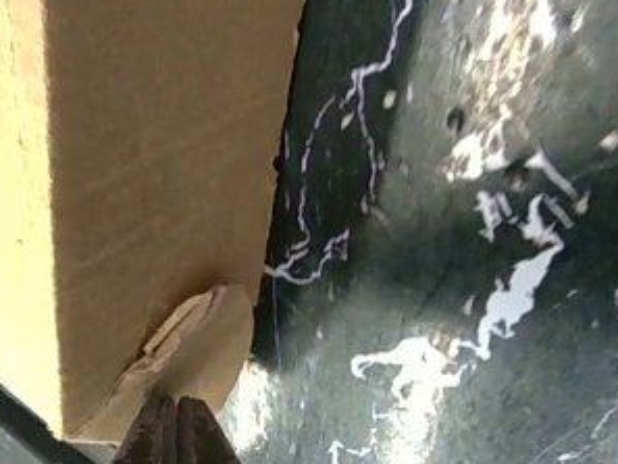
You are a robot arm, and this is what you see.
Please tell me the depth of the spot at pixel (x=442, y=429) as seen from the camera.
About 14.7 cm from the camera.
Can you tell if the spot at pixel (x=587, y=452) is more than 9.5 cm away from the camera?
Yep.
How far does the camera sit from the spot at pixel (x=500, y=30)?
About 11.3 cm.
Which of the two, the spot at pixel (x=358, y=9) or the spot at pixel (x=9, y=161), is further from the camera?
The spot at pixel (x=358, y=9) is further away.
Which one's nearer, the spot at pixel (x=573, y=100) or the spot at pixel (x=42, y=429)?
The spot at pixel (x=573, y=100) is the nearer one.
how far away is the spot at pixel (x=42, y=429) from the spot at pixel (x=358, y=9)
They're about 20.7 cm apart.
